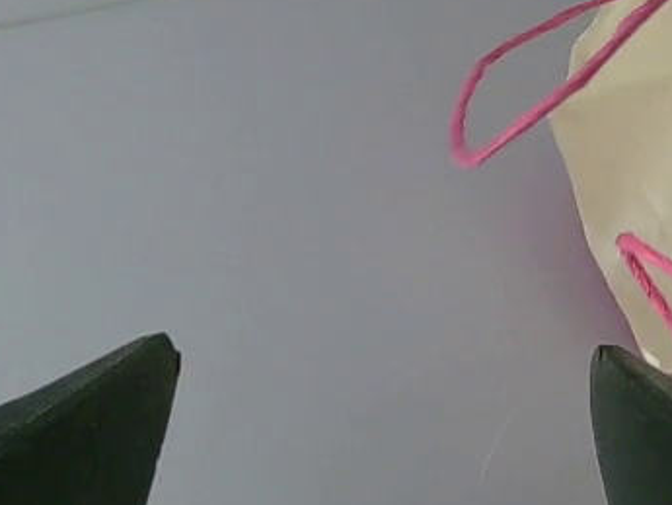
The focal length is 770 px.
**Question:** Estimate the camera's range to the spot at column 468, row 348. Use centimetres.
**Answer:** 28.3

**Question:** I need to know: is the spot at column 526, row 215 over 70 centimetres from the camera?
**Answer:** nope

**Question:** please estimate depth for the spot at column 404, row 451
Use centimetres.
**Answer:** 25.9

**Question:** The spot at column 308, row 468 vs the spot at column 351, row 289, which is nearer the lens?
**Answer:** spot at column 308, row 468

